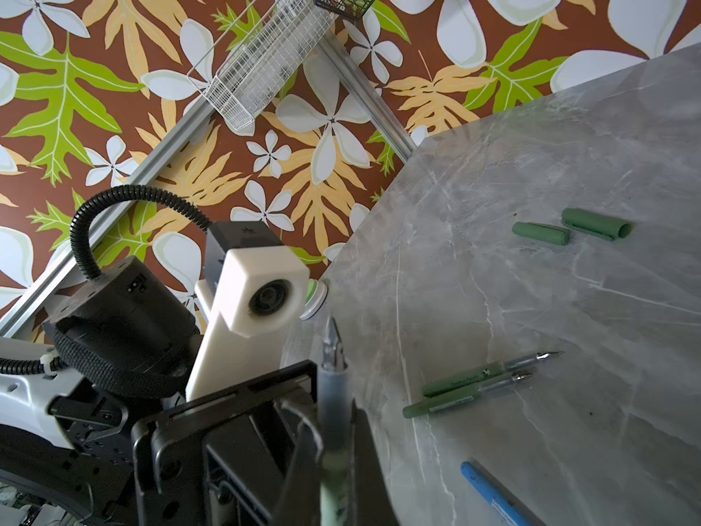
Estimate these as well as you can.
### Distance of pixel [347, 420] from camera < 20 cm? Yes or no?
Yes.

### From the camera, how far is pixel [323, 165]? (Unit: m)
0.724 m.

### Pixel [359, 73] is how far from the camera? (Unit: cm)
70.5 cm.

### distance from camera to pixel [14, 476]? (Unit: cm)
23.3 cm.

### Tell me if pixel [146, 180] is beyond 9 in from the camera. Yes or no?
Yes.

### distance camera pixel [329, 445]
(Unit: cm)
8.4 cm.

